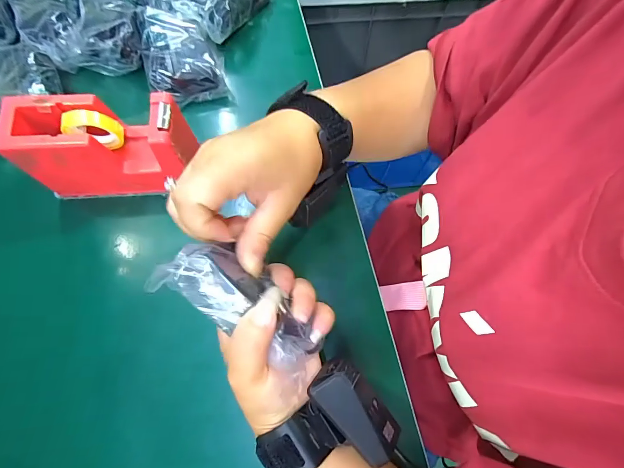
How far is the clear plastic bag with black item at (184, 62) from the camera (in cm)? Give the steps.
Endpoints: (181, 13), (181, 106)
Physical span ~ 9.6 cm
Span in pixels = 106 - 13 = 93 px
Focal length ~ 340 px
Depth = focal length * physical span / span in pixels = 340 * 9.6 / 93 = 35.1 cm
